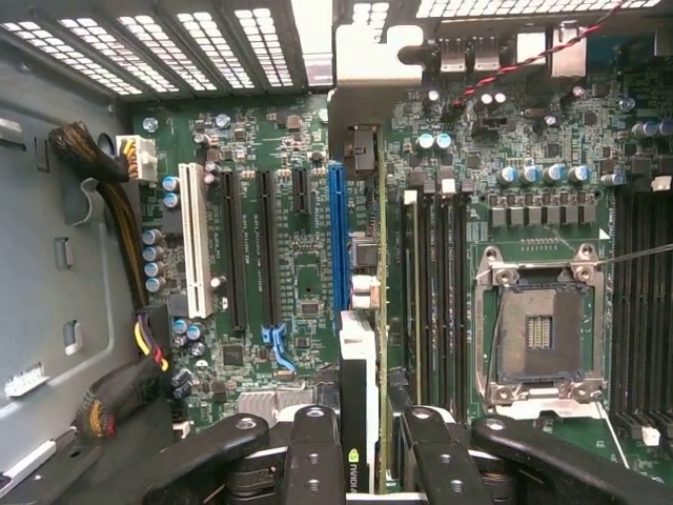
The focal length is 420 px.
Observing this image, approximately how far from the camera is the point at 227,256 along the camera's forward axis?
0.237m

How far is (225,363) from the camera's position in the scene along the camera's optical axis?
0.809 ft

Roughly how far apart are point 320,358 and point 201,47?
0.172m

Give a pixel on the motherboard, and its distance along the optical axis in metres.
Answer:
(284,137), 0.236 metres

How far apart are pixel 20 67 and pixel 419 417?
7.68 inches

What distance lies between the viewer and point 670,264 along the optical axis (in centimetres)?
23.7

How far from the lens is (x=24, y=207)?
0.162 m

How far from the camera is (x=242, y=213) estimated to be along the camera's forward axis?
0.787 feet

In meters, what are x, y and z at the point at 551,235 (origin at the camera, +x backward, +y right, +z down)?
(-0.239, 0.125, -0.013)

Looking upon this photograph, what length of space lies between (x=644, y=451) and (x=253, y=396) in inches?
9.49

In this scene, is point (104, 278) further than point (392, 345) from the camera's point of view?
No

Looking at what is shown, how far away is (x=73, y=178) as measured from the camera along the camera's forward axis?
0.192 meters

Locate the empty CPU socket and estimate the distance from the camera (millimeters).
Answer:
(537, 338), 245 millimeters

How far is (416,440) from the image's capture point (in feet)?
0.306

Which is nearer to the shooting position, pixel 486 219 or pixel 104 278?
pixel 104 278

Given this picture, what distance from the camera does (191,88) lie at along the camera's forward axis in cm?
21.8

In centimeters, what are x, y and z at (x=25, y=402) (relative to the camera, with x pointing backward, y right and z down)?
(-15.8, -12.0, 5.6)

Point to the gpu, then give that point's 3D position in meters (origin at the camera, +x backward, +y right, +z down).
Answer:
(361,409), at (-0.124, 0.008, 0.046)

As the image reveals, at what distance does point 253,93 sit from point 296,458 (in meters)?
0.200
